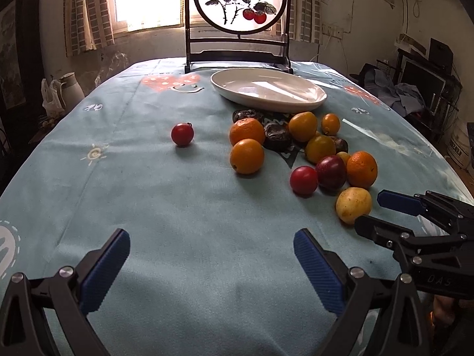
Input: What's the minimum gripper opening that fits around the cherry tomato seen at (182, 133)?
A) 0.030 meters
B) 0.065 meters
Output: A
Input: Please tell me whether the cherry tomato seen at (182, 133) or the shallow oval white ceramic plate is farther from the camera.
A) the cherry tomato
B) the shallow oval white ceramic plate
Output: B
